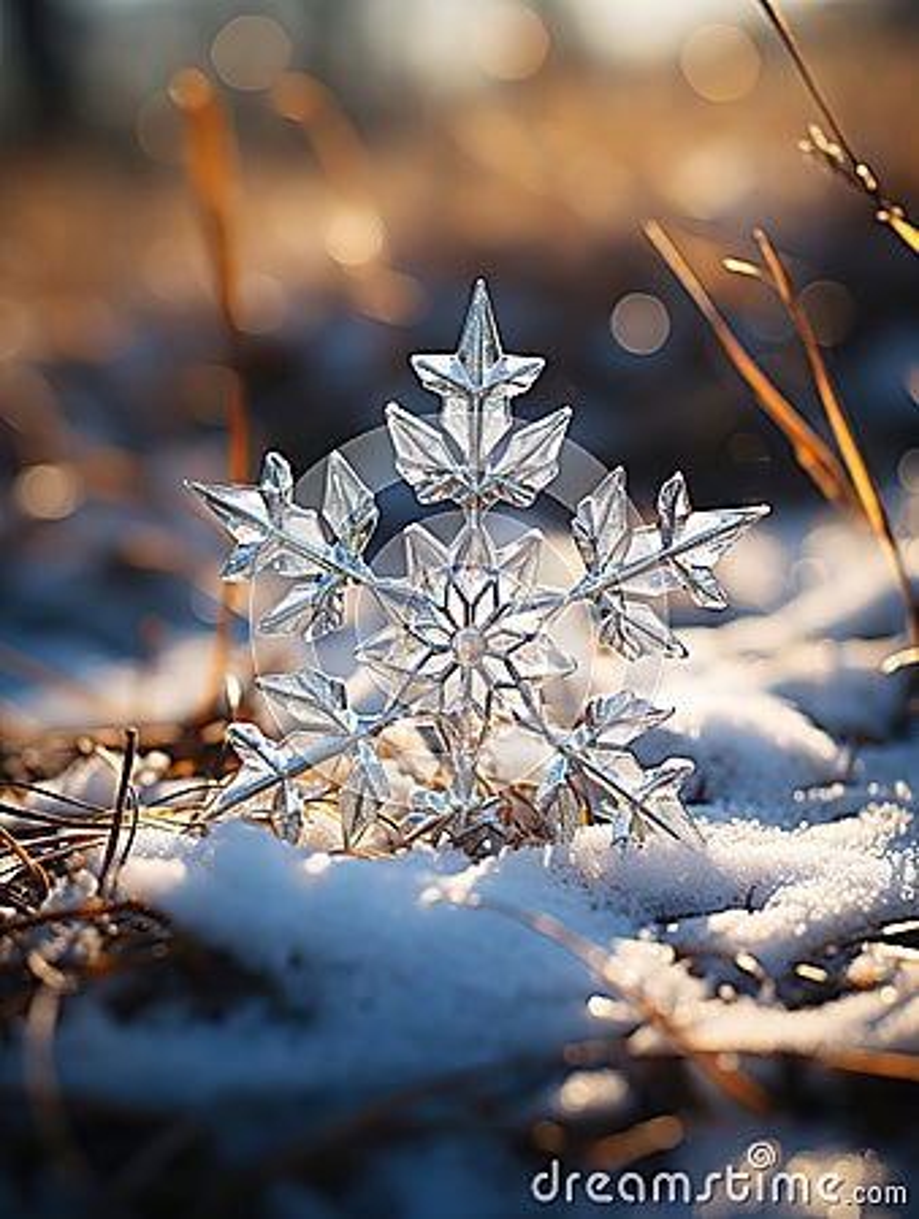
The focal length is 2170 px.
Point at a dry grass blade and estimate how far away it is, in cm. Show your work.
Location: (226, 285)
Edges: (193, 69), (215, 713)
Size in pixels = √((215 − 193)² + (713 − 69)²) = 644 px
Real size ≈ 12.1 cm
Depth = focal length × real size ÷ size in pixels = 2170 × 12.1 ÷ 644 = 40.8 cm
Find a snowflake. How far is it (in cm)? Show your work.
Location: (464, 629)
Edges: (399, 846), (540, 364)
Size in pixels = √((540 − 399)² + (846 − 364)²) = 502 px
Real size ≈ 7.5 cm
Depth = focal length × real size ÷ size in pixels = 2170 × 7.5 ÷ 502 = 32.4 cm
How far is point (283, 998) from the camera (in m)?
0.293
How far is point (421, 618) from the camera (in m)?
0.325
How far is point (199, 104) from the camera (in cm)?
40.6
